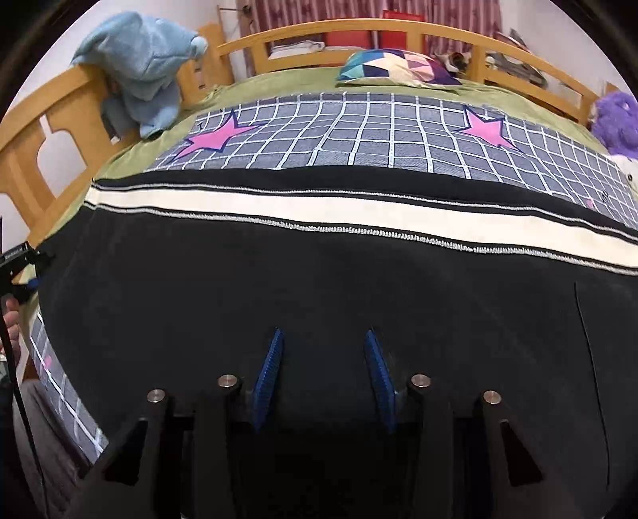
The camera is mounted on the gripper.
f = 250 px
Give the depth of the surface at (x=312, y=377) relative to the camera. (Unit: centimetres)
11.0

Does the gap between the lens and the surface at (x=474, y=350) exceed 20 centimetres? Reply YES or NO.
NO

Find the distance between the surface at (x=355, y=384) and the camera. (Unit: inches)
4.2

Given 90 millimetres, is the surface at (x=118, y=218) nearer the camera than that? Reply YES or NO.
NO

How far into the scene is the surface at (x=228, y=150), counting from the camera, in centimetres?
31.0

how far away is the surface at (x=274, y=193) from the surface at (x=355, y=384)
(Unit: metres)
0.156

